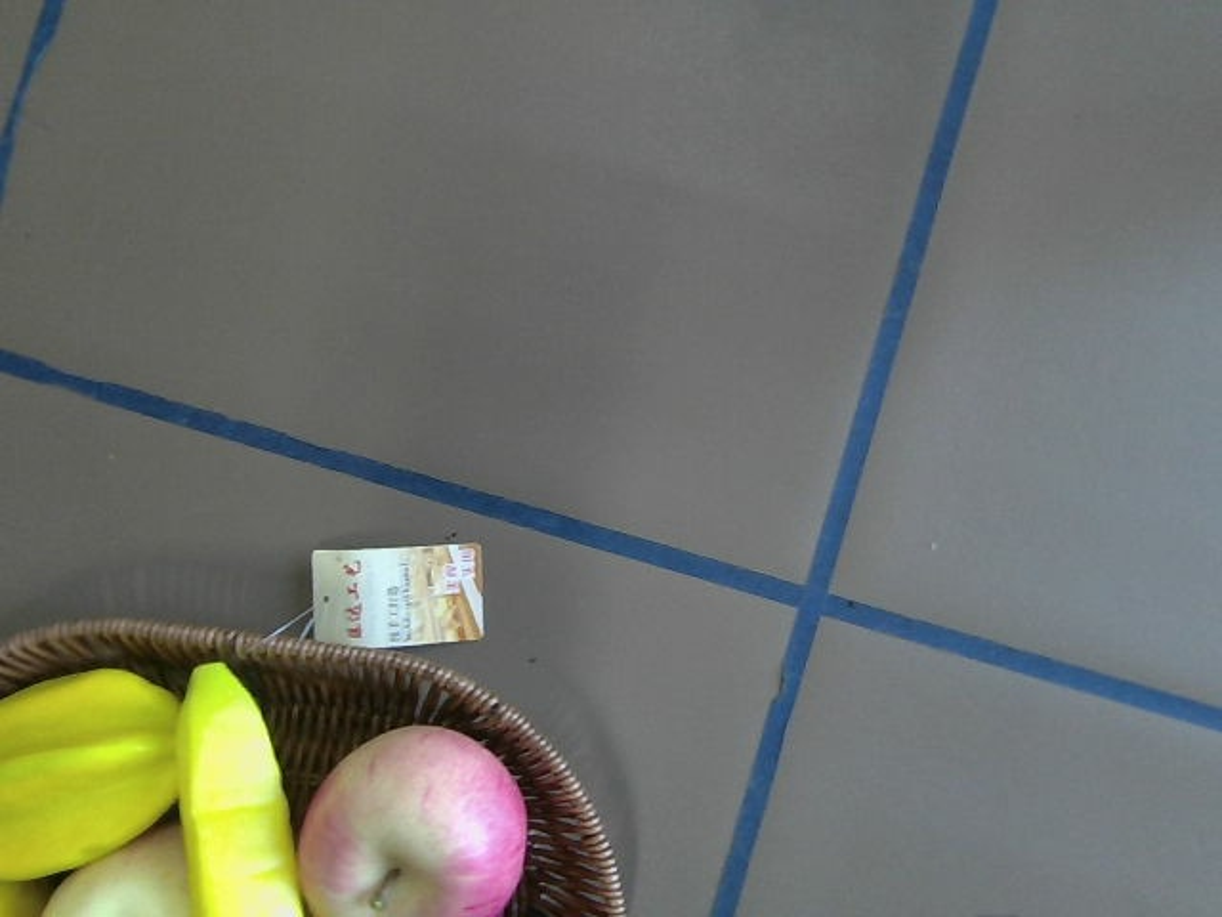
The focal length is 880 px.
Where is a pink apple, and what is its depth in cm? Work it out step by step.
Pixel: (413, 830)
Endpoints: (304, 821), (526, 821)
Span in pixels = 526 - 304 = 222 px
Actual span ≈ 7.9 cm
Depth = focal length × actual span / span in pixels = 880 × 7.9 / 222 = 31.3 cm
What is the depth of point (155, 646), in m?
0.346
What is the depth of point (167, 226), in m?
0.394
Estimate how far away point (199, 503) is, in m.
0.391
